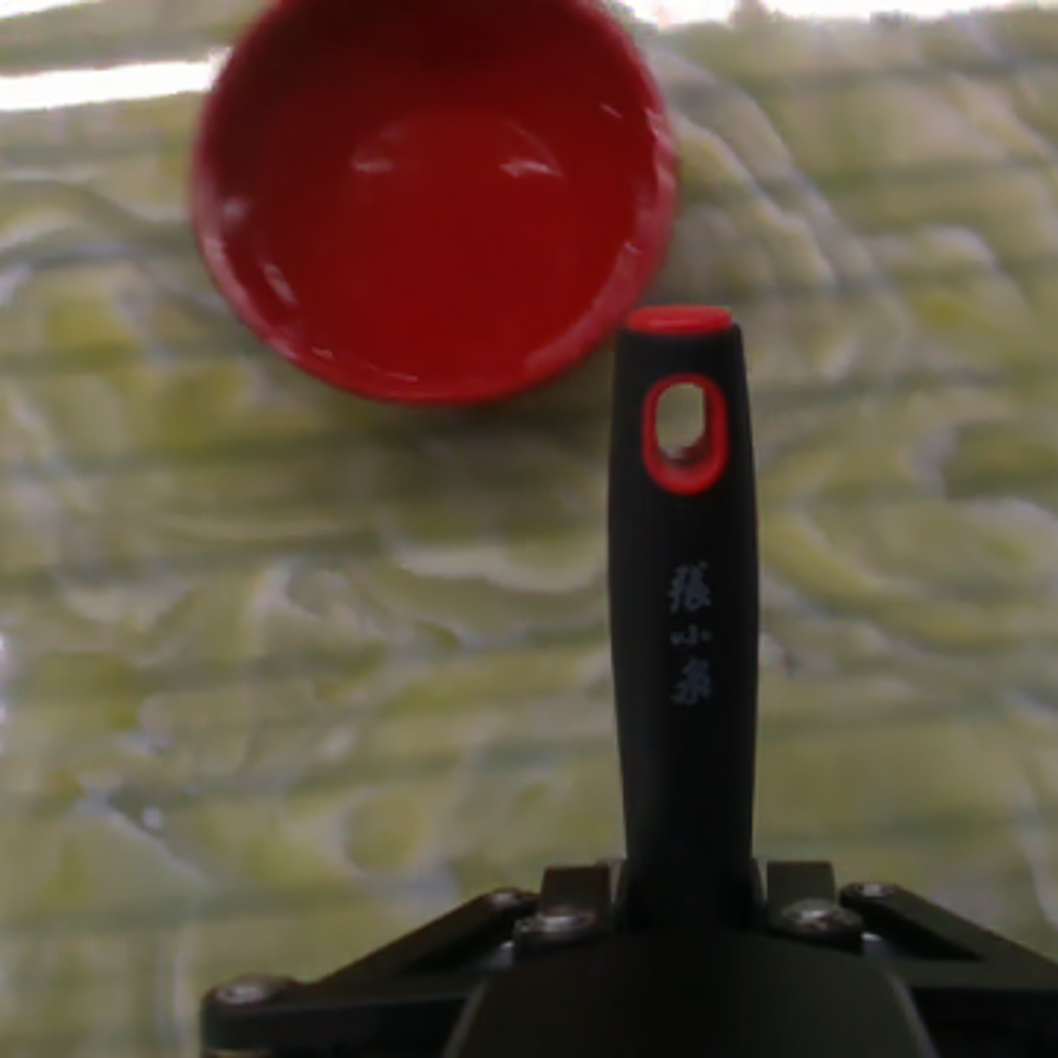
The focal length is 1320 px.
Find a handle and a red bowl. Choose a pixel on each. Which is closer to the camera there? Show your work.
Handle: at (683, 495), depth ≈ 14.2 cm
Red bowl: at (433, 180), depth ≈ 49.2 cm
Comparison: 14.2 < 49.2
Closer to the camera: handle
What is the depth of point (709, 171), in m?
0.506
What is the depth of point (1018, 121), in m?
0.513
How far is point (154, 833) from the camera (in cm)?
46.5
